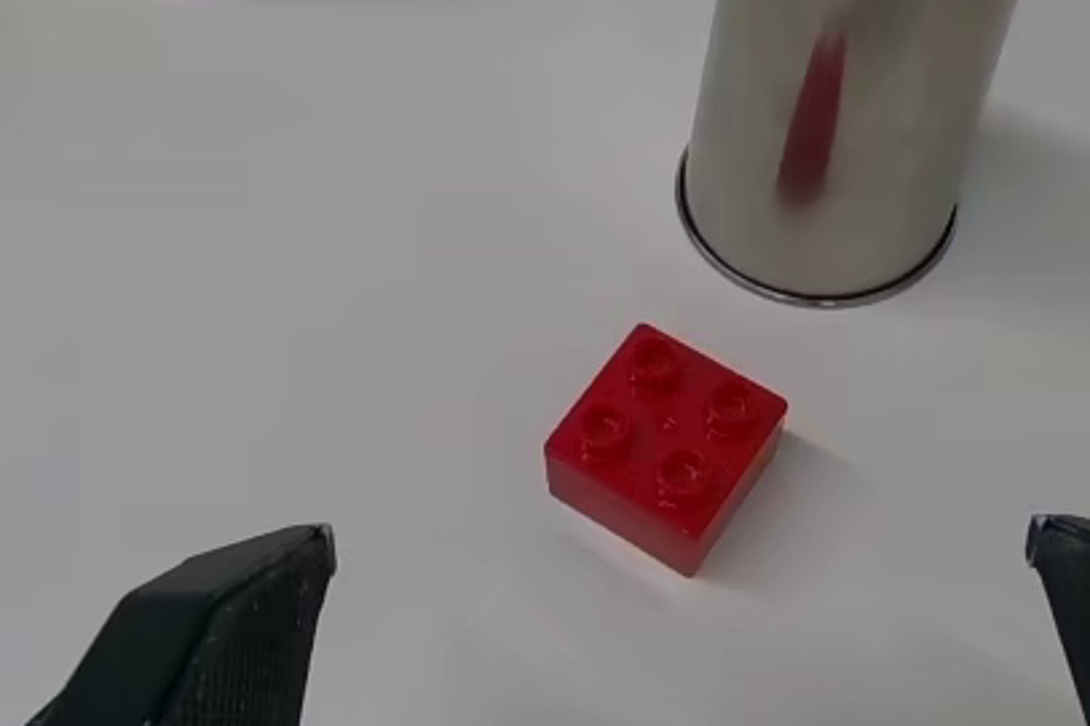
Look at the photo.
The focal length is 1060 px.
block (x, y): (668, 448)
